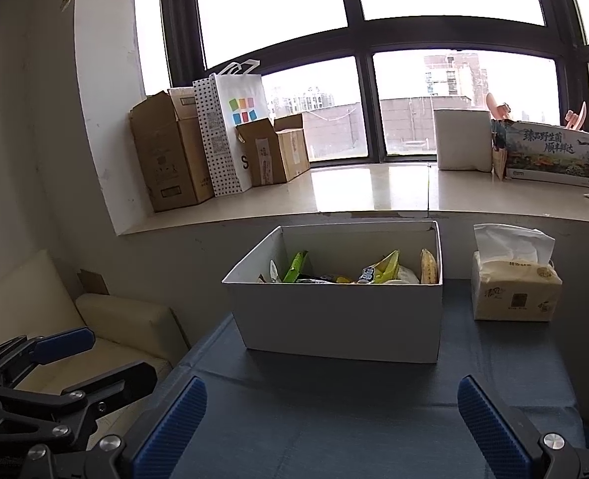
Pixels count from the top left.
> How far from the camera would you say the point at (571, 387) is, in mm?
223 mm
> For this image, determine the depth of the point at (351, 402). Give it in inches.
12.5 in
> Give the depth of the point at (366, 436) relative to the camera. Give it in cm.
26.9 cm
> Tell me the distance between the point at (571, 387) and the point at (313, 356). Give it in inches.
14.3 in
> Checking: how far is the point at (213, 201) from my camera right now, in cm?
93.6 cm
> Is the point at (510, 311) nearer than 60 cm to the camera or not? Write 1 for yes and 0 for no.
1
